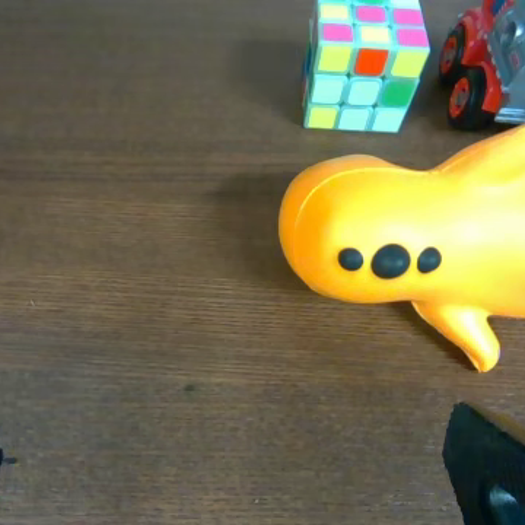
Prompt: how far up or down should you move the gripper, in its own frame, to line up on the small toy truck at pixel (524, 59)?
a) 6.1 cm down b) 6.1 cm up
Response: b

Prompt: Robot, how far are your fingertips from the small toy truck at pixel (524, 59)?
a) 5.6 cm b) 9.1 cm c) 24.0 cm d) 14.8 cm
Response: c

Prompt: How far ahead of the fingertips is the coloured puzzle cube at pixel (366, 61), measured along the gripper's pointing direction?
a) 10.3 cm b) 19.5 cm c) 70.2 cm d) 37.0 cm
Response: b

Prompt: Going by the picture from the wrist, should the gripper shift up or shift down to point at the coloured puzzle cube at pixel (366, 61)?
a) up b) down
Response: a

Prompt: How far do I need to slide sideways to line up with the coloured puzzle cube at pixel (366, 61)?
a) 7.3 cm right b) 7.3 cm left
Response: a

